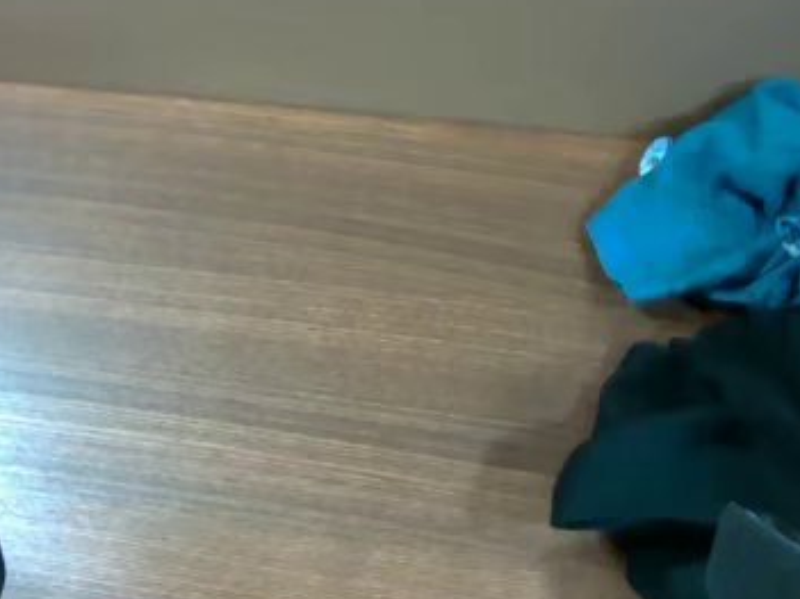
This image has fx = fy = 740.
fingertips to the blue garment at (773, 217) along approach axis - 34.6 cm
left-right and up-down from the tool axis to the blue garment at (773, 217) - 23.9 cm right and 8.4 cm down
